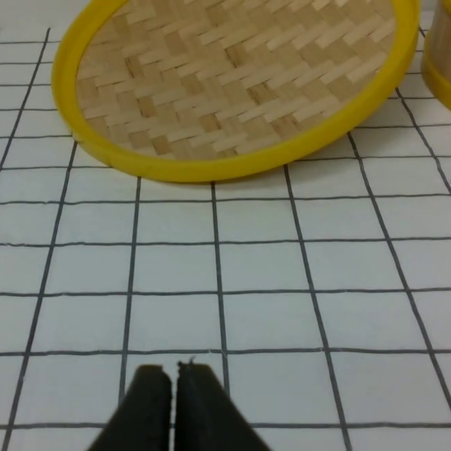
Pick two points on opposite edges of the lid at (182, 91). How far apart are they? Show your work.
Real size ~ 23.4 cm
Edges: (52, 91), (393, 91)
Size in the image = 393 - 52 = 341 px
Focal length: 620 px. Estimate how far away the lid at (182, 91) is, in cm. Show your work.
Depth = focal length * real size / size in the image = 620 * 23.4 / 341 = 42.5 cm
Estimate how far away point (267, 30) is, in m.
0.475
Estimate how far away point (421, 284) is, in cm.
32.3
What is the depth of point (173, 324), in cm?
31.0
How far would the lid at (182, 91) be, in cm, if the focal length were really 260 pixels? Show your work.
Depth = focal length * real size / size in the image = 260 * 23.4 / 341 = 17.8 cm
